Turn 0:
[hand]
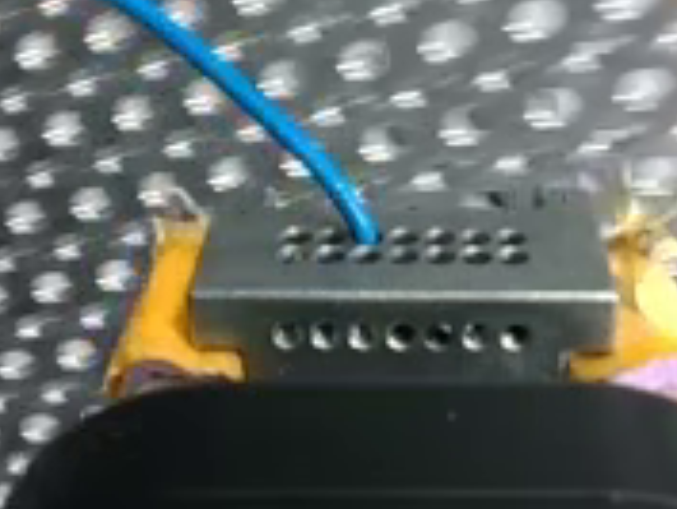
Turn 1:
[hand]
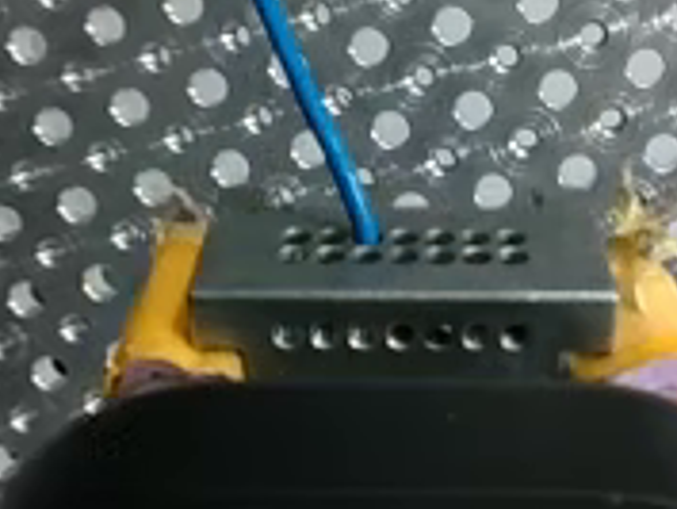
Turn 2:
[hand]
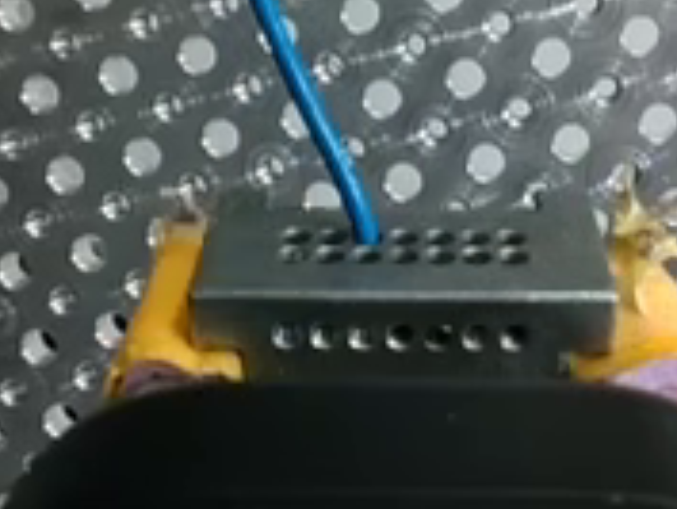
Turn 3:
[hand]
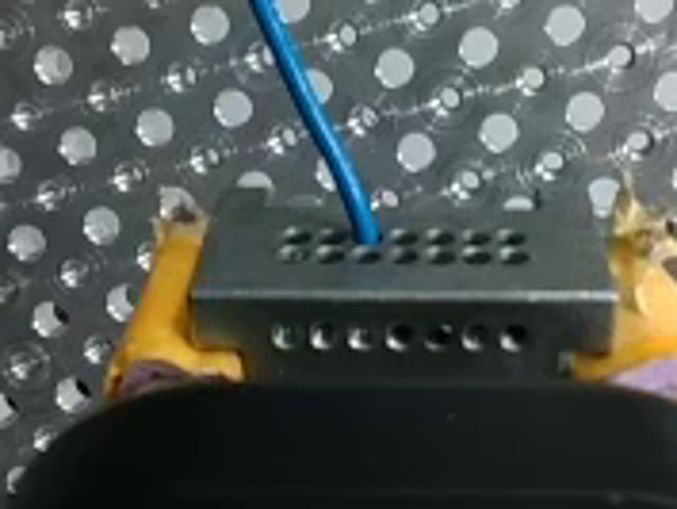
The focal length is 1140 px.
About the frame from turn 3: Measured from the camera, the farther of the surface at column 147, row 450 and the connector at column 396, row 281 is the connector at column 396, row 281.
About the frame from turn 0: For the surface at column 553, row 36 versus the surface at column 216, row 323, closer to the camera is the surface at column 216, row 323.
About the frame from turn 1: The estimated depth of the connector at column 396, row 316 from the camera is 118 mm.
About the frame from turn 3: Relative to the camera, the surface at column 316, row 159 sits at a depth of 272 mm.
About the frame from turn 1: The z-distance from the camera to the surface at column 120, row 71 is 276 mm.
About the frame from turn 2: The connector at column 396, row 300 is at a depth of 117 mm.
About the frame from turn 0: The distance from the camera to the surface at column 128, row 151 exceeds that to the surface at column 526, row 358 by 169 mm.
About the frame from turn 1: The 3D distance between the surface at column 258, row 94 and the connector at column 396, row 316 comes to 162 mm.
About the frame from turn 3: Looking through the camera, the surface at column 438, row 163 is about 266 mm away.
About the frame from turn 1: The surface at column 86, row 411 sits 299 mm from the camera.
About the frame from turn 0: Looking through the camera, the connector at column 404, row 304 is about 116 mm away.
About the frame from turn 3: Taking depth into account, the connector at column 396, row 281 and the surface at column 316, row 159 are 151 mm apart.
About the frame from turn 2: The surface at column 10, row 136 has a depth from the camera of 283 mm.
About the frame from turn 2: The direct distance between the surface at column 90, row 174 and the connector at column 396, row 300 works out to 179 mm.
